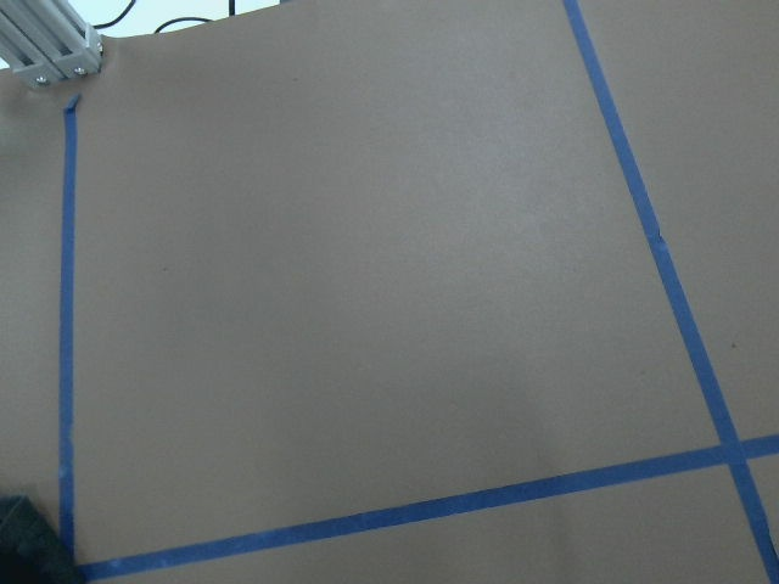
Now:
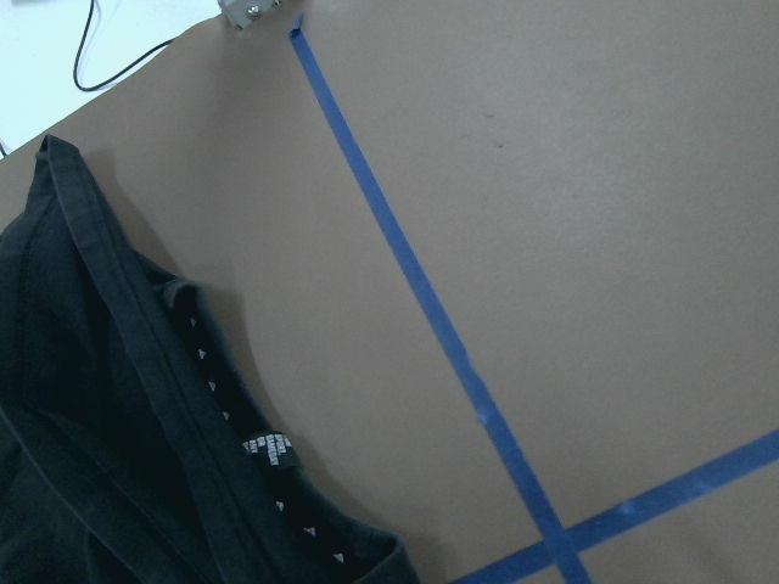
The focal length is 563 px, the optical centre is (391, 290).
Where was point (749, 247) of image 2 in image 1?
[270, 407]
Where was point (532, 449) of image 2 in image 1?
[80, 505]
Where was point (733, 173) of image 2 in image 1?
[289, 349]
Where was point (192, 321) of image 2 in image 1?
out of view
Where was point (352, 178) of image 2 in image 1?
[58, 254]
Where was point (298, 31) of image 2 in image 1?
[72, 110]
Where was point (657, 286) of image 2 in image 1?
[206, 415]
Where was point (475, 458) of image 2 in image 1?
[44, 500]
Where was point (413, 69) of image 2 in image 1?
[137, 179]
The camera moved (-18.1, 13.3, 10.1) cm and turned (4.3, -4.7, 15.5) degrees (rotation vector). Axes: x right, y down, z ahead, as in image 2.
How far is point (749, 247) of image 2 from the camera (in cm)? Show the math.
Same point in image 1: (270, 407)
Lens distortion: small
Without the rotation = (270, 407) rotated by (-4.3, 4.7, -15.5) degrees = (357, 472)
Disparity in x = 357 - 749 = -392 px
Pixels from centre = 357 - 391 = -34 px
Depth = (focal length * move right - pixels from centre * move ahead) / disparity = (563 * (-18.1) - (-34) * 10.1) / (-392) = (-10190.3 - (-343.4)) / (-392) = -9846.9 / (-392) = 25.1 cm
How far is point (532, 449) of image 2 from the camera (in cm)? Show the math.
Same point in image 1: (80, 505)
Lens distortion: small
Without the rotation = (80, 505) rotated by (-4.3, 4.7, -15.5) degrees = (200, 616)
Disparity in x = 200 - 532 = -332 px
Pixels from centre = 200 - 391 = -191 px
Depth = (focal length * move right - pixels from centre * move ahead) / disparity = (563 * (-18.1) - (-191) * 10.1) / (-332) = (-10190.3 - (-1929.1)) / (-332) = -8261.2 / (-332) = 24.9 cm
